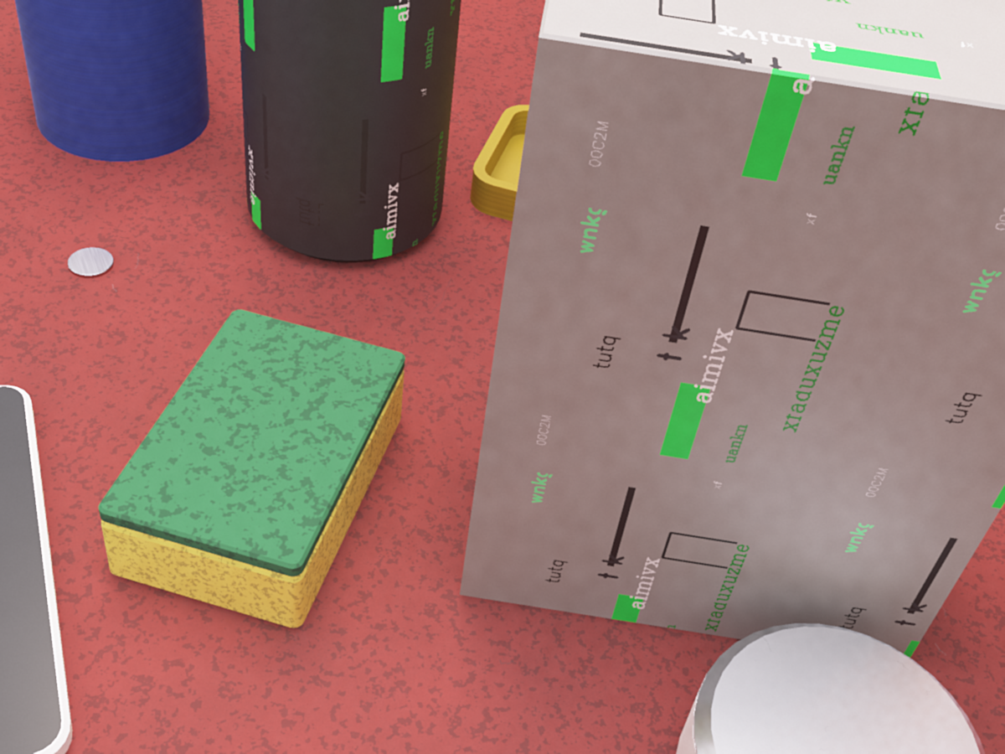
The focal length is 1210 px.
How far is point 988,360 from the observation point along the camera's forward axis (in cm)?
31.1

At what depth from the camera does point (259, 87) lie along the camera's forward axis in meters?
0.47

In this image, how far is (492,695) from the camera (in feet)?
1.24

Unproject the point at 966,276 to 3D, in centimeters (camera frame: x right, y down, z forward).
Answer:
(11.2, -2.4, 29.4)

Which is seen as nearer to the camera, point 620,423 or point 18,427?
point 620,423

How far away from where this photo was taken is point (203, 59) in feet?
1.85

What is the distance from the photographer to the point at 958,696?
1.304 feet

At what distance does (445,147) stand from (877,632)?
0.861 ft

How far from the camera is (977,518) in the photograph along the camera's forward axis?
35.1 cm

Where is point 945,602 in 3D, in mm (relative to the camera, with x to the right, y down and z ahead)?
(155, 79, 425)

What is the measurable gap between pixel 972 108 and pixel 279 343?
253 mm

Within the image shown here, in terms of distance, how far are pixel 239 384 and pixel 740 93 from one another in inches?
8.53

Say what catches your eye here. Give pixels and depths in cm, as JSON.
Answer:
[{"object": "sponge", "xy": [255, 467], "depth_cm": 39.1}]

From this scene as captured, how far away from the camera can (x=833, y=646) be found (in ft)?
1.19

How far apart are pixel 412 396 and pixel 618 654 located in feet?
0.44

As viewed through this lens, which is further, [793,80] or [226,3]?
[226,3]

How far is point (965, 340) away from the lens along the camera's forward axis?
0.31 metres

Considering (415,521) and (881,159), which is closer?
(881,159)
